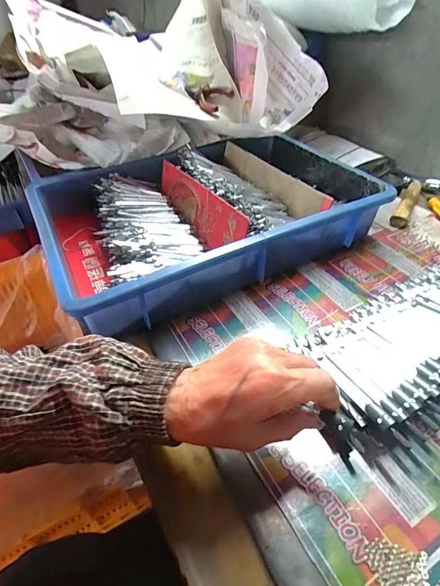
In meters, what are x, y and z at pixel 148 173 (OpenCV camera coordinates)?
(-0.111, -0.184, 0.521)

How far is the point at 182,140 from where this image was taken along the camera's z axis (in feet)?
1.729

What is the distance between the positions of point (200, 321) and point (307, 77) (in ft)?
1.268

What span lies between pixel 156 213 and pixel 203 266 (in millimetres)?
184

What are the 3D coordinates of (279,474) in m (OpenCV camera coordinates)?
(0.048, 0.145, 0.270)

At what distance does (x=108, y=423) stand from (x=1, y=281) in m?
0.581

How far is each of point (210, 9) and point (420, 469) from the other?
63.4 centimetres

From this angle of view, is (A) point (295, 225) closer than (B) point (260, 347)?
No

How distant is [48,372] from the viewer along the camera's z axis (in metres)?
0.258

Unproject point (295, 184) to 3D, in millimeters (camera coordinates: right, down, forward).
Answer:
(103, -148, 462)

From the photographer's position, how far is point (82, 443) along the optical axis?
245mm

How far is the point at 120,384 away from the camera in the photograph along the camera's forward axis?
23.2 centimetres

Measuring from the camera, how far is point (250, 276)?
41.4 cm

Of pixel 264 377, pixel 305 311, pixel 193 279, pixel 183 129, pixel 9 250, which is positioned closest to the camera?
pixel 264 377

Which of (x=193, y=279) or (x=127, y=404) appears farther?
(x=193, y=279)

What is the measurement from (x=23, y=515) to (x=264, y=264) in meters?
0.606

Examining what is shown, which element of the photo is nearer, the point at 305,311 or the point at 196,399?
the point at 196,399

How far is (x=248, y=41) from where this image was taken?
0.467 metres

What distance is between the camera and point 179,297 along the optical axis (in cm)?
37.7

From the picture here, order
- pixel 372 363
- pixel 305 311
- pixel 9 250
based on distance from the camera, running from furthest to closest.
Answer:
1. pixel 9 250
2. pixel 305 311
3. pixel 372 363

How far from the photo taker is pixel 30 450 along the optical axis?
257 mm

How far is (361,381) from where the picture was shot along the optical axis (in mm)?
305

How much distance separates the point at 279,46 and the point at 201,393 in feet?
1.717
